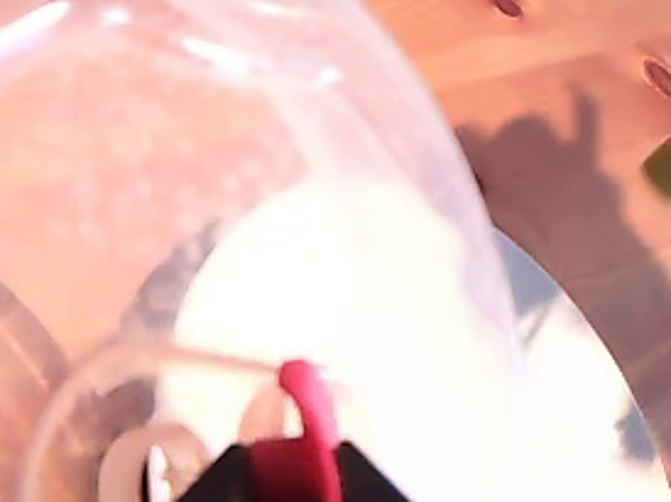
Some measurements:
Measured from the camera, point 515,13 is 0.484 metres away.
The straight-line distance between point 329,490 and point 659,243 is 0.392 metres.
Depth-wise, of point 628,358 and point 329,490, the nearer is point 329,490.
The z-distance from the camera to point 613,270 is 0.453 metres.
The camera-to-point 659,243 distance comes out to 0.484 metres.
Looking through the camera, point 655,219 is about 0.489 metres away.
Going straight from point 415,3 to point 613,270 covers 0.133 metres.
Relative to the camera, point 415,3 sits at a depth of 0.437 metres.
